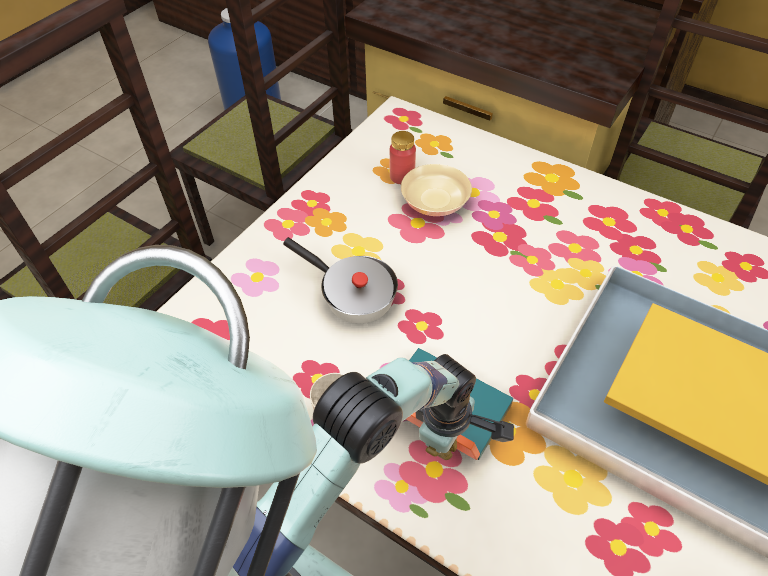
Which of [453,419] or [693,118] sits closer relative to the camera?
[453,419]

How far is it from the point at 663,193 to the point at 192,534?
2.13 m

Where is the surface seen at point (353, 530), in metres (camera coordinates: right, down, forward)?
(-0.089, 0.708, 1.872)

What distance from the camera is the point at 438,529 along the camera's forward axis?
1.13m

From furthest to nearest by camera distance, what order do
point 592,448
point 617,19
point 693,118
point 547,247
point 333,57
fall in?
point 693,118, point 333,57, point 617,19, point 547,247, point 592,448

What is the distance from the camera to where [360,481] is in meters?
1.19

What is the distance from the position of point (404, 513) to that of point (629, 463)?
16.19 inches

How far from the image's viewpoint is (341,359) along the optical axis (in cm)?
135.8

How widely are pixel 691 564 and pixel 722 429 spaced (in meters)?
0.24

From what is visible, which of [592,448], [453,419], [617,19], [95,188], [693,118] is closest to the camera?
[453,419]

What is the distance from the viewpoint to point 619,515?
1144 mm

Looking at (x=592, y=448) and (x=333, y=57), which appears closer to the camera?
(x=592, y=448)

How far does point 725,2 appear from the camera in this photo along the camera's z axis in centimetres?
277.7

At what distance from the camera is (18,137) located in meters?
3.05

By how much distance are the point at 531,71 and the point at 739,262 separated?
2.327 feet

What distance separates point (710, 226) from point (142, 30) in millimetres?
3278

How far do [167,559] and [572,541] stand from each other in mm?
1080

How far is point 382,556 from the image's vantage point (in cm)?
182.6

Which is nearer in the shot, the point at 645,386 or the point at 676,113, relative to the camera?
the point at 645,386

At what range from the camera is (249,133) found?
227.4 centimetres

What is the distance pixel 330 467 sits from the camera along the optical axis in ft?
2.07

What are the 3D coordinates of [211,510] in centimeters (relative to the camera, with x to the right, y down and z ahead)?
(-5.0, 6.5, 18.7)

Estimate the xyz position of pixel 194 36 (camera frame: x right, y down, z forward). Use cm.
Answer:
(-106.5, -141.3, 360.2)
